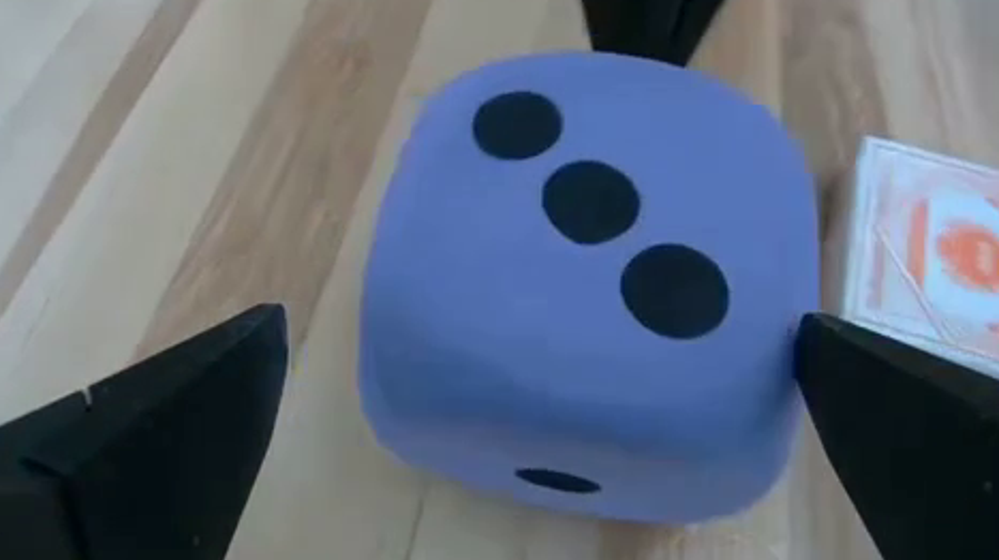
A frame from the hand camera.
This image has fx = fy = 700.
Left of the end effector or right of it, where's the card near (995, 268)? right
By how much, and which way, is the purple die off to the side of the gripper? right: 0.8 centimetres
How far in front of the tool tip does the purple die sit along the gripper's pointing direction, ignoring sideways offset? 1.0 centimetres
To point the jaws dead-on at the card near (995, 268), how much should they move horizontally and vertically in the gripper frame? right: 12.5 centimetres; down: 2.0 centimetres
